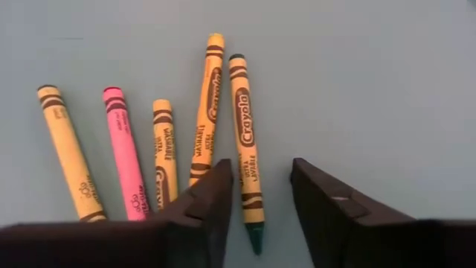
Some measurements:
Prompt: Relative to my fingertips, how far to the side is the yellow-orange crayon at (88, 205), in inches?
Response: left 2.6 in

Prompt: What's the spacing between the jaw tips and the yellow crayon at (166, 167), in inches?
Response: around 1.6 in

